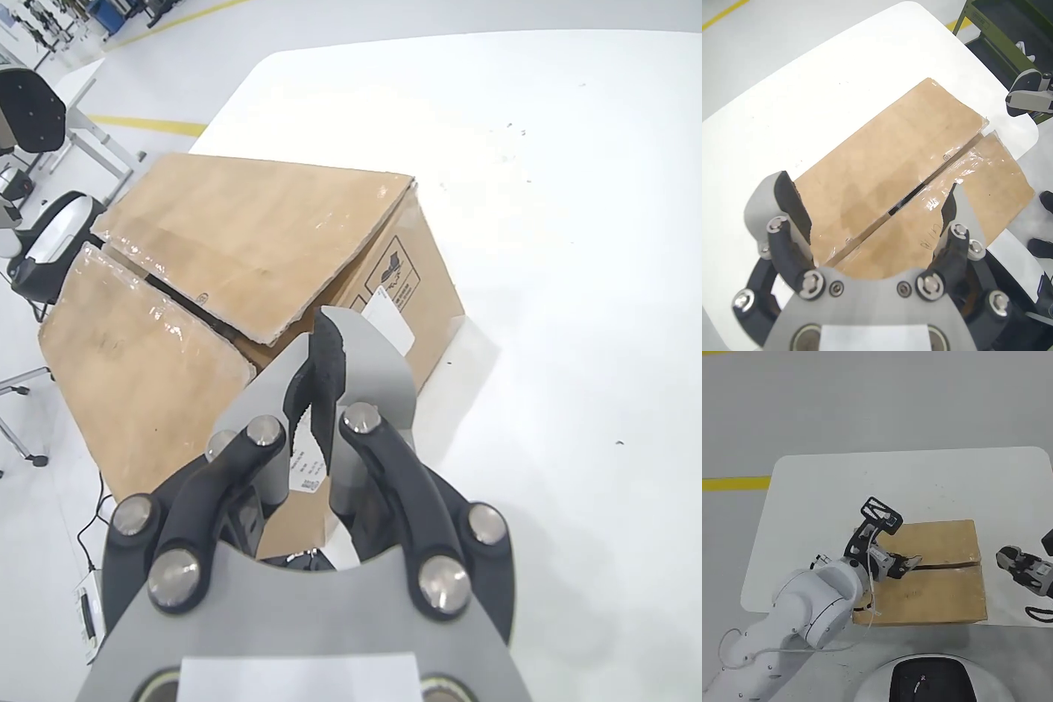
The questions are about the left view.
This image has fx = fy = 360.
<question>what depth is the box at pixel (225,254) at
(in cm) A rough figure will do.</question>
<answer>21</answer>
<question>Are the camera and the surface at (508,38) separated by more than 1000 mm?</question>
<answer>no</answer>
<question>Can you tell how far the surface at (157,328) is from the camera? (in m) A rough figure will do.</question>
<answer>0.22</answer>
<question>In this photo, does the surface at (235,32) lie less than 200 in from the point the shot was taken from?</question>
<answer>yes</answer>
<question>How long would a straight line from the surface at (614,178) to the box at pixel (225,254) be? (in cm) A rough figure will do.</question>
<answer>33</answer>
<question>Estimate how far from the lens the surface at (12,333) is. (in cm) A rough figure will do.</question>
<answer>222</answer>
